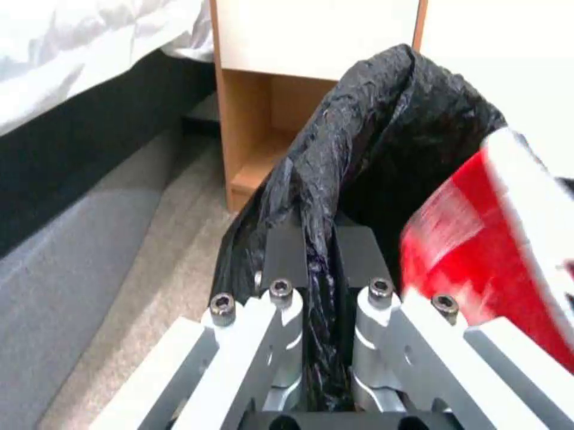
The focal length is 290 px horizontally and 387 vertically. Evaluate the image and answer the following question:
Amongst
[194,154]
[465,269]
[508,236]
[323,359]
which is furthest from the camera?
[194,154]

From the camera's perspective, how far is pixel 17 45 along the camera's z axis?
11.11 inches

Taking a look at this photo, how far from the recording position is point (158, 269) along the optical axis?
24.31 inches

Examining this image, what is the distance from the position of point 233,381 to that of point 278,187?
0.266 feet

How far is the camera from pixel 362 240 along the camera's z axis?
113 millimetres

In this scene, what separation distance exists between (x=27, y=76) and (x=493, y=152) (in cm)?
40.5

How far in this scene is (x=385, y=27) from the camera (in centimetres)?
49.3

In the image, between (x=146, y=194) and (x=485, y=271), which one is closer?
(x=485, y=271)

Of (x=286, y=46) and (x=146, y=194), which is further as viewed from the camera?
(x=146, y=194)

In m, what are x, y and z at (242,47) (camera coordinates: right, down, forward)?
(-0.092, -0.253, 0.581)

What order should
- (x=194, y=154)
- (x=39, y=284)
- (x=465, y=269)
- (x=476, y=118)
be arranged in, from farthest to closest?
(x=194, y=154) > (x=39, y=284) > (x=476, y=118) > (x=465, y=269)

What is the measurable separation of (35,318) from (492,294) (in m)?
0.52

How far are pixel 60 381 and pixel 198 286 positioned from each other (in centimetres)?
23.6

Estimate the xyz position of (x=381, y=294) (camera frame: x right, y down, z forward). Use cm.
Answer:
(2.8, 1.7, 8.9)

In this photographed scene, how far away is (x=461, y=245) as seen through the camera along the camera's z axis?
0.15 metres

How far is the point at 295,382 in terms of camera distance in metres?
0.10

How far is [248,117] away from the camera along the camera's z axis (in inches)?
30.40

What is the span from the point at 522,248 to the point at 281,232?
101 mm

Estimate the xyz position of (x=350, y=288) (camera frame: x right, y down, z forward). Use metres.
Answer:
(0.020, 0.017, 0.094)

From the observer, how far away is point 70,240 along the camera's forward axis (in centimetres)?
44.4

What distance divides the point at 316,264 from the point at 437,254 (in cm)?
9.5

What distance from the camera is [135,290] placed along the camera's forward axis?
578 millimetres

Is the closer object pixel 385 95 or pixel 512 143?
pixel 512 143
